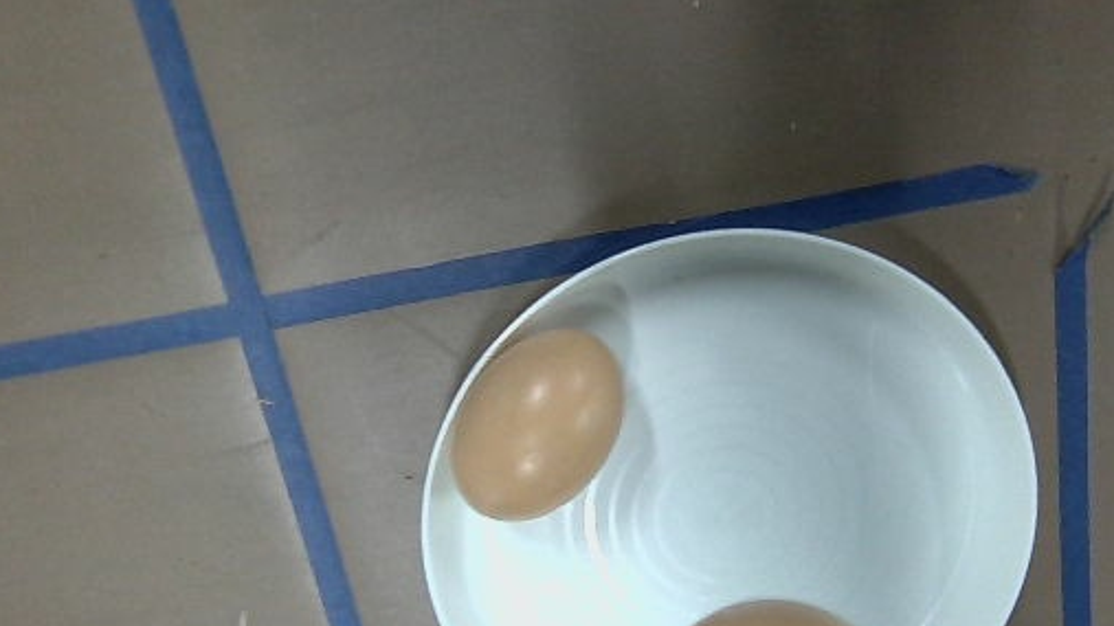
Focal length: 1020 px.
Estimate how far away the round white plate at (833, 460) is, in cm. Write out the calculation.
True size ~ 17.1 cm
Edge pixels: (420, 529), (1031, 442)
Size in pixels = sqrt((1031 - 420)**2 + (529 - 442)**2) = 617 px
Distance from the camera = focal length * true size / size in pixels = 1020 * 17.1 / 617 = 28.3 cm
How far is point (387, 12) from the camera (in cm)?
25.2
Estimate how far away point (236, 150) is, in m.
0.26
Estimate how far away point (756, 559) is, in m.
0.30
